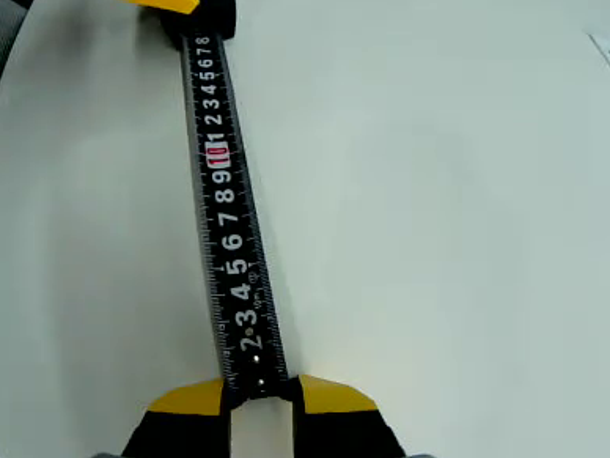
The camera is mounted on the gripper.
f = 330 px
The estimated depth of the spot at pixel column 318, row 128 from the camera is 159 mm.
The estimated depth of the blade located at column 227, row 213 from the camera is 130 mm.
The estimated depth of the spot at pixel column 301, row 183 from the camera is 151 mm.
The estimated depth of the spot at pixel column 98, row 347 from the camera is 125 mm.
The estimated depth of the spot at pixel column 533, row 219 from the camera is 153 mm.
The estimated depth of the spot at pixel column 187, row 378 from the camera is 125 mm.
